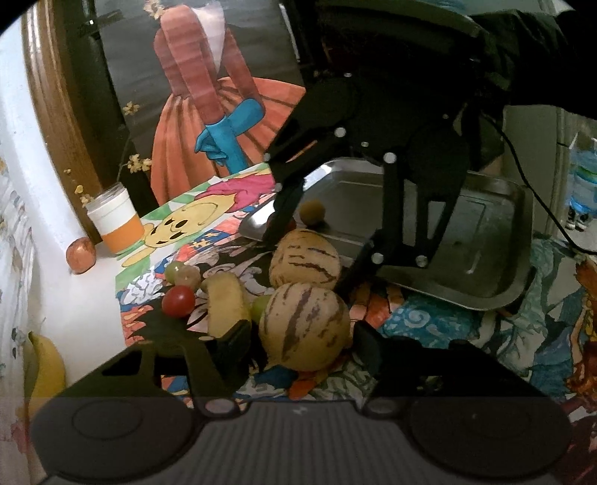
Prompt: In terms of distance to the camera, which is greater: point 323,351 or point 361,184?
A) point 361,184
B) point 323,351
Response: A

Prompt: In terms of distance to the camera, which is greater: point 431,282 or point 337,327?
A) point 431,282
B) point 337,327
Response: A

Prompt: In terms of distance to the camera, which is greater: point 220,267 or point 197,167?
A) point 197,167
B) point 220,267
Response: A

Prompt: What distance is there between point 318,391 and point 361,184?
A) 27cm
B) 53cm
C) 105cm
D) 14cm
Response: A

